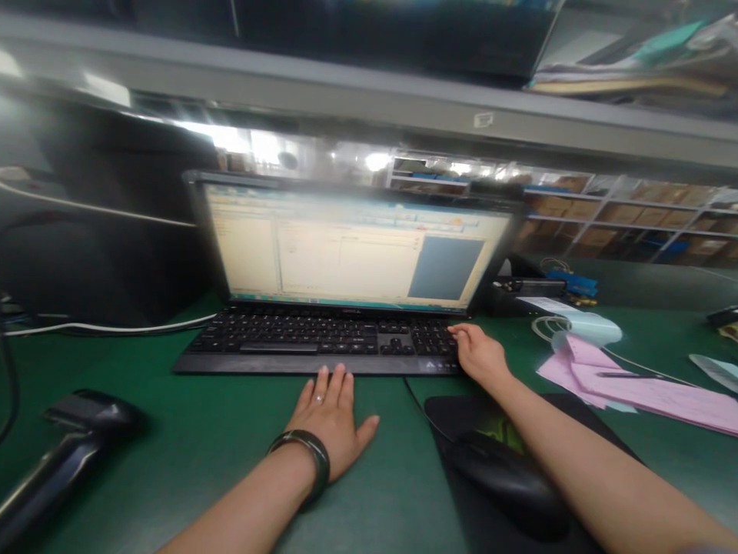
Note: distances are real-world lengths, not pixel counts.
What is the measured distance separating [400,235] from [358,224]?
0.064 meters

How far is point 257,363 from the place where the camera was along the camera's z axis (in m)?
0.364

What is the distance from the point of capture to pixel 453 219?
1.108 ft

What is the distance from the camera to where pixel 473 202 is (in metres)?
0.327

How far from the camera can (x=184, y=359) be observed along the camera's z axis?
14.36 inches

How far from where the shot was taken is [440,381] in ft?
1.227

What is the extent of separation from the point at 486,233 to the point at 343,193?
21.5 cm

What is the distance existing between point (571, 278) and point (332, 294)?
0.676 metres

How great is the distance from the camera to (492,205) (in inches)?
12.93

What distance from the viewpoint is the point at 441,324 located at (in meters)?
0.471

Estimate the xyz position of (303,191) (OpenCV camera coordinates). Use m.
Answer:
(-0.084, -0.147, 0.319)

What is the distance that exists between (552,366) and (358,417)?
0.370m

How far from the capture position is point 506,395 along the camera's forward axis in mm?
306

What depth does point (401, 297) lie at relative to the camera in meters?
0.420

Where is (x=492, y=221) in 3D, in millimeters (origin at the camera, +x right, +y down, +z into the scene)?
(175, -104, 339)

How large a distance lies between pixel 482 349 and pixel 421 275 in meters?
0.199

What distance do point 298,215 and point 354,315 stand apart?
0.255 m

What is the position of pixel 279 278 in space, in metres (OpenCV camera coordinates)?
(-0.144, 0.002, 0.399)
